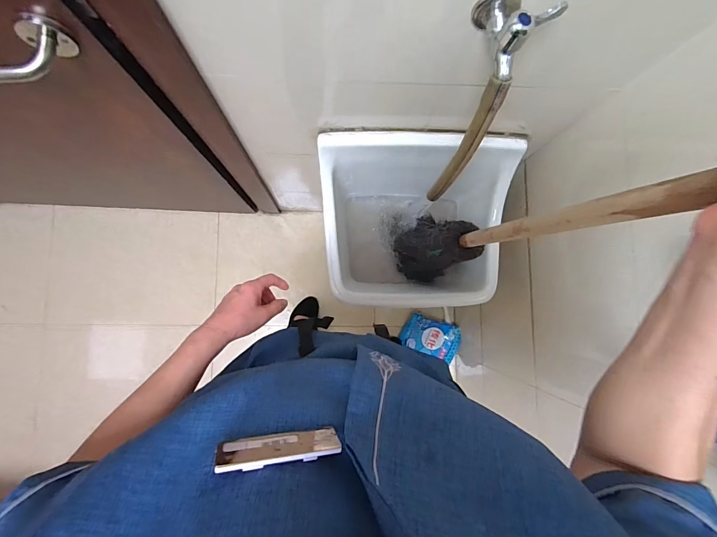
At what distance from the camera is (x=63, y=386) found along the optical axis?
1.264 m

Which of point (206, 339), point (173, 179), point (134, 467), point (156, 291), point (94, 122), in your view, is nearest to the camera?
point (134, 467)

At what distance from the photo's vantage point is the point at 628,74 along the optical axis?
581mm

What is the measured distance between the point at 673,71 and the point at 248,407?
655mm

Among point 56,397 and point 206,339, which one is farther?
point 56,397

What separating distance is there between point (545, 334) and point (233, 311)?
699 mm

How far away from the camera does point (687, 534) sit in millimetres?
219

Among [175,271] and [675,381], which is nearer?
[675,381]

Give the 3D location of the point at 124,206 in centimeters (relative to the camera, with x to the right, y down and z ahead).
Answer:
(-84.3, -22.4, 129.2)

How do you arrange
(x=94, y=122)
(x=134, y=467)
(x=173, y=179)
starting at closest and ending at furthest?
(x=134, y=467)
(x=94, y=122)
(x=173, y=179)

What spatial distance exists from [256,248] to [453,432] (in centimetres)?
118.9

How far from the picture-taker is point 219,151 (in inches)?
31.06

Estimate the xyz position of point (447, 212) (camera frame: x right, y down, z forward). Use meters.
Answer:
(0.255, -0.159, 1.021)

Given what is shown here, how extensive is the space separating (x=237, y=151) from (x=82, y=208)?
0.837 m

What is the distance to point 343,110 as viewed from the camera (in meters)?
0.865

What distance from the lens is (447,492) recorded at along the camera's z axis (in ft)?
0.671

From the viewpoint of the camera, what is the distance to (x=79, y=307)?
51.18 inches

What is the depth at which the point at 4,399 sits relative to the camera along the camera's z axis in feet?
3.850

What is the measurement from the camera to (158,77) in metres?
0.539

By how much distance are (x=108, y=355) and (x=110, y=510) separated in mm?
1418

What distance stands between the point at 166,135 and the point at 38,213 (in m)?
0.548

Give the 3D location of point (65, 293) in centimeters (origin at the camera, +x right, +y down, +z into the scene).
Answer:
(-103.7, 8.9, 126.8)

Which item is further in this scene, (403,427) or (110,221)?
(110,221)
